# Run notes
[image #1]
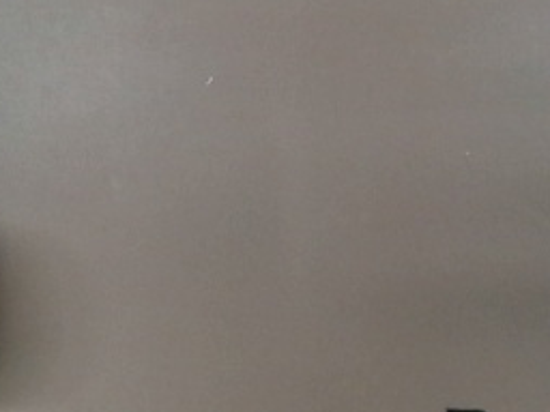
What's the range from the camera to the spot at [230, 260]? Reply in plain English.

About 62.4 centimetres.

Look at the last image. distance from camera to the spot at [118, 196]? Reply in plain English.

Somewhere near 61.9 centimetres.

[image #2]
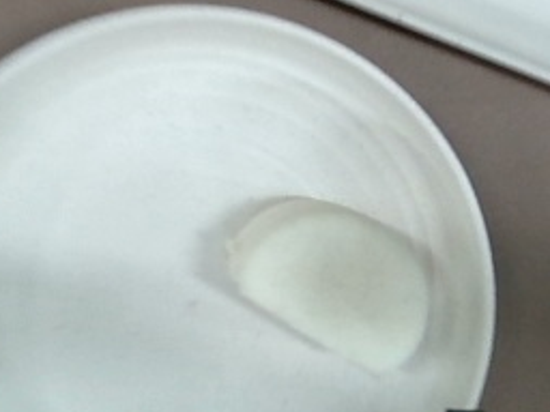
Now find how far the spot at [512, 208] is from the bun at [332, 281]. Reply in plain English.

About 7.1 centimetres apart.

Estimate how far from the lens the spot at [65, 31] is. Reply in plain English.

Roughly 23.9 centimetres from the viewpoint.

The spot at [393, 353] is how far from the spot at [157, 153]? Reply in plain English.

About 10.3 centimetres apart.

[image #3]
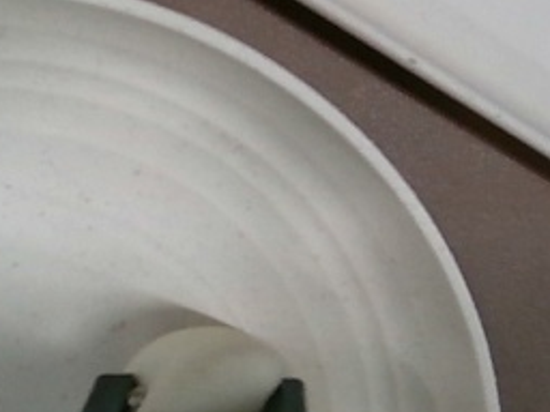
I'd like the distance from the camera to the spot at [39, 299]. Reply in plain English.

Estimated at 15.9 centimetres.

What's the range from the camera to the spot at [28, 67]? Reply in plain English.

Its depth is about 14.4 centimetres.

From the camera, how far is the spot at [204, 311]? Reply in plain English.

16.8 centimetres or so.

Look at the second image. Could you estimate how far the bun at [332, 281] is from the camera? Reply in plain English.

27.9 centimetres or so.

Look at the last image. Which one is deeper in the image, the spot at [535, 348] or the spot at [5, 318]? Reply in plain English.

The spot at [535, 348] is the more distant one.

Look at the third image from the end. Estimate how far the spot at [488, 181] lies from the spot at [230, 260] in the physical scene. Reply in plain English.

Roughly 19.9 centimetres in a straight line.

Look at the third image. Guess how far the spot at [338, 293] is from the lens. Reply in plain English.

It's 17.1 centimetres away.

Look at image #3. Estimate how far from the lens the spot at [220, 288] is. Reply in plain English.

I'd say 16.8 centimetres.

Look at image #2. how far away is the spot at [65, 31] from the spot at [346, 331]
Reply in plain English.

Somewhere around 13.3 centimetres.

